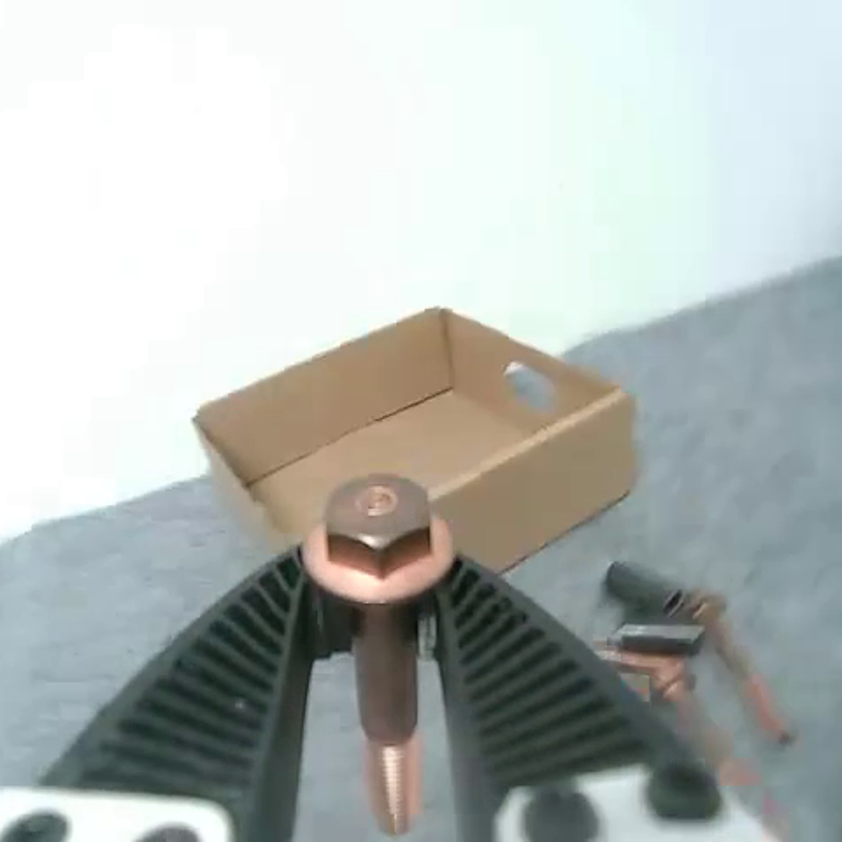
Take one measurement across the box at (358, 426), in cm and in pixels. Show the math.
True size ~ 25.9 cm
Endpoints: (201, 408), (633, 459)
Apparent size = sqrt((633 - 201)**2 + (459 - 408)**2) = 435 px
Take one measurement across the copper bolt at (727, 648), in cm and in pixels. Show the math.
True size ~ 7.2 cm
Endpoints: (698, 591), (775, 741)
Apparent size = sqrt((775 - 698)**2 + (741 - 591)**2) = 169 px
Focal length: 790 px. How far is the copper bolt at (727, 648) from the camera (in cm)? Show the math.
Depth = focal length * true size / apparent size = 790 * 7.2 / 169 = 33.7 cm
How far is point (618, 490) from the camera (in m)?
0.435
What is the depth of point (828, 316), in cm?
59.6
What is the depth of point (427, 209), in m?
0.533
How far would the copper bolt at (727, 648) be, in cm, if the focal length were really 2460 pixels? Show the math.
Depth = focal length * true size / apparent size = 2460 * 7.2 / 169 = 104.8 cm
